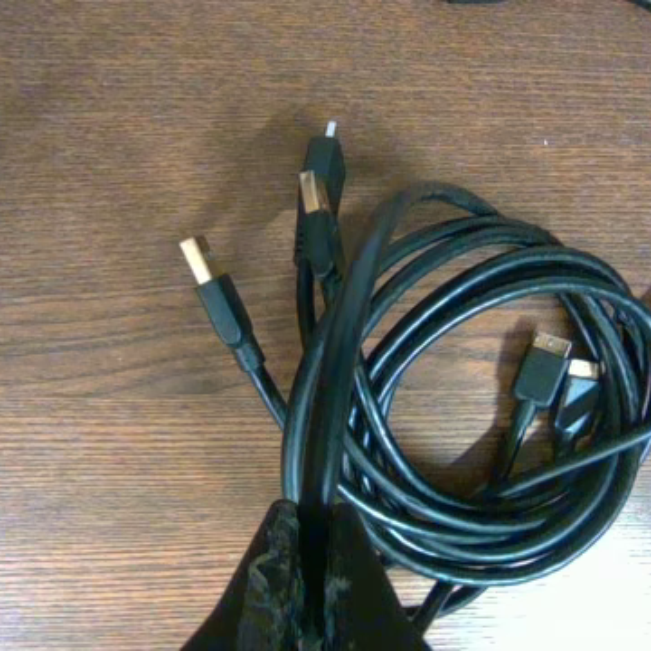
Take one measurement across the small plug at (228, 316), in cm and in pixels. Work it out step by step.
Physical span ≈ 5.2 cm
Edges: (191, 237), (254, 371)
Span in pixels = √((254 - 191)² + (371 - 237)²) = 148 px
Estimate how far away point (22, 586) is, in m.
0.203
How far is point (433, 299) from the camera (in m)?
0.192
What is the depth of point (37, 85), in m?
0.203
